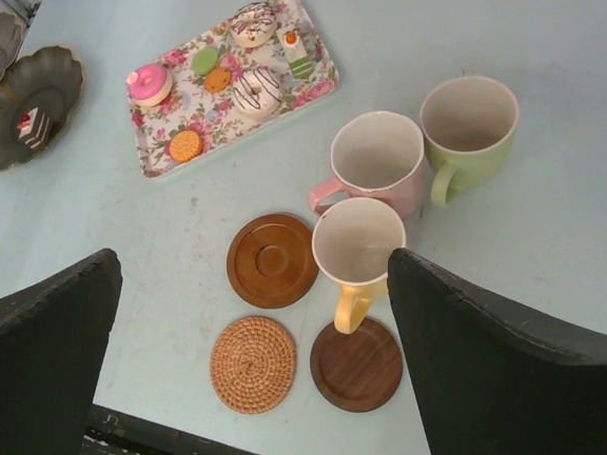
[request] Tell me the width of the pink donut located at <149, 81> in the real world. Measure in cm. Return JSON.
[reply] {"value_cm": 6.7}
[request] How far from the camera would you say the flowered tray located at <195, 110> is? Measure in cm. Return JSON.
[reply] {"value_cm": 65.7}
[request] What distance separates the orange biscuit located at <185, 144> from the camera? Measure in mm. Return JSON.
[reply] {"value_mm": 626}
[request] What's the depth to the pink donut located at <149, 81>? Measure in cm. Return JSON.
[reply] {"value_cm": 67.2}
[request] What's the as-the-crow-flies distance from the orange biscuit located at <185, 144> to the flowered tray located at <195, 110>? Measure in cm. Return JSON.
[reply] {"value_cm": 6.3}
